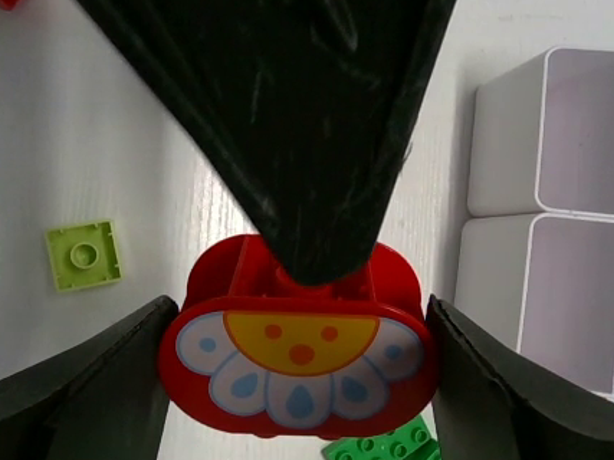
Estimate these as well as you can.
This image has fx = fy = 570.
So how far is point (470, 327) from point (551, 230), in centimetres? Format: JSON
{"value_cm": 25.6}
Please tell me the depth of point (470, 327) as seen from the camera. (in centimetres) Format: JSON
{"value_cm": 12.1}
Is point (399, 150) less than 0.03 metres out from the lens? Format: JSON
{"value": false}
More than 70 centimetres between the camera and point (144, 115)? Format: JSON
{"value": false}
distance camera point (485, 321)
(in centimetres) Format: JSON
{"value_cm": 32.8}
